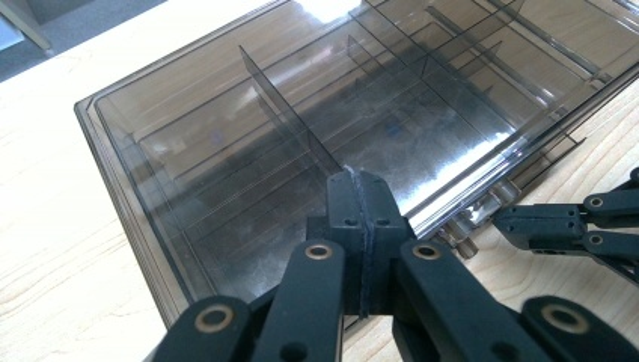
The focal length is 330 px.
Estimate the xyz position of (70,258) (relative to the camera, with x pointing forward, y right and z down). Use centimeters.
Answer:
(21.9, -16.9, 5.2)

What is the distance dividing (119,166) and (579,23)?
0.223 metres

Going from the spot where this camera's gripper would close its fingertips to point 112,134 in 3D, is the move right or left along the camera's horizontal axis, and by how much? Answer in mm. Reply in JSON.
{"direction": "left", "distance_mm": 97}

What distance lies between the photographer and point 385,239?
79 millimetres

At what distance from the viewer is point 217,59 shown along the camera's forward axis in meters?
0.164

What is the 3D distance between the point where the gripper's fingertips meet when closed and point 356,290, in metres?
0.038

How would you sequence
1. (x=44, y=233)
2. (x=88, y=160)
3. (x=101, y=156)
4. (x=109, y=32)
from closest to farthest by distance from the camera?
(x=101, y=156) < (x=44, y=233) < (x=88, y=160) < (x=109, y=32)

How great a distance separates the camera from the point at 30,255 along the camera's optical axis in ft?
0.726

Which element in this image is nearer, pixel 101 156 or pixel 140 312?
pixel 101 156

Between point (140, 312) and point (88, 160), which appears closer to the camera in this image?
point (140, 312)

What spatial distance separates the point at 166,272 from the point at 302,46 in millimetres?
143

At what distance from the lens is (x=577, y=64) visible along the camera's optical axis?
0.172 metres

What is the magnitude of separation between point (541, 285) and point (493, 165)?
0.421 ft

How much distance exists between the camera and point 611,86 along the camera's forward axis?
12.9 cm

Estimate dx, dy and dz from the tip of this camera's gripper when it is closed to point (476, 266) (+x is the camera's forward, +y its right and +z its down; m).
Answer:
(0.091, 0.089, 0.046)

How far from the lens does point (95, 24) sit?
1129 millimetres

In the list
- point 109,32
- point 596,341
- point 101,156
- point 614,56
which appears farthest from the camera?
point 109,32

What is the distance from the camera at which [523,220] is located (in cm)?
17.5

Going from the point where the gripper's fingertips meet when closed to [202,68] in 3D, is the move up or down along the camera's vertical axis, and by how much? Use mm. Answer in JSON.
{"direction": "up", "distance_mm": 63}

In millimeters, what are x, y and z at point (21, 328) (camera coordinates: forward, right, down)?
(204, -186, 92)

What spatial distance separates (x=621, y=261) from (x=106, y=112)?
0.240 metres

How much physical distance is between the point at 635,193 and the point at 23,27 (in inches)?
58.06

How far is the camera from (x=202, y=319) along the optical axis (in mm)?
56

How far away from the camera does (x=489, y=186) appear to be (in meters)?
0.117

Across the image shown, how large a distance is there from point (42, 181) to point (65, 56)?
0.403 ft

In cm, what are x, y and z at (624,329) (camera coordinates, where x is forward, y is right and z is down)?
(18.8, 17.6, 8.6)

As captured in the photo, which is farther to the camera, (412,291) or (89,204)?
(89,204)
